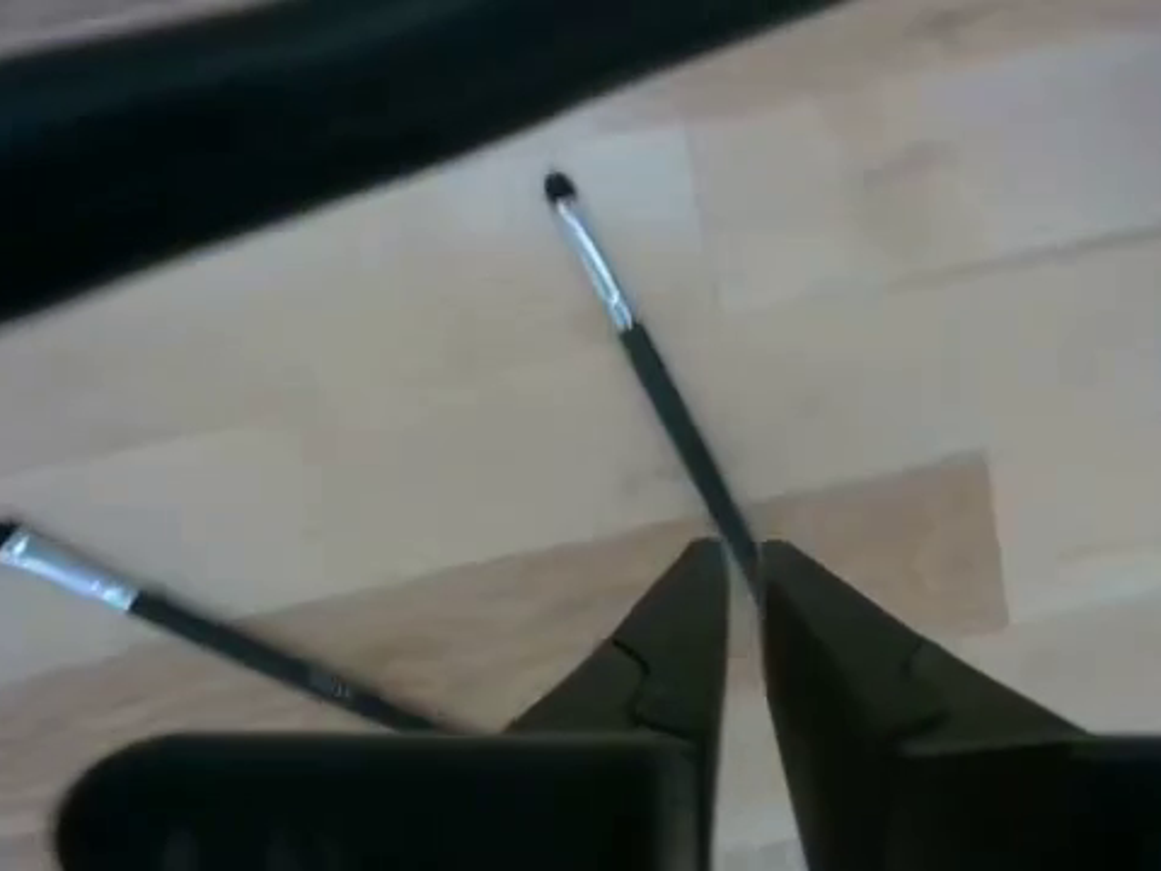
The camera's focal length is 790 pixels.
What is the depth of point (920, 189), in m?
0.175
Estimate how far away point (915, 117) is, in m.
0.172
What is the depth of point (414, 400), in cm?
17.7
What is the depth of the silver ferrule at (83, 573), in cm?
17.2
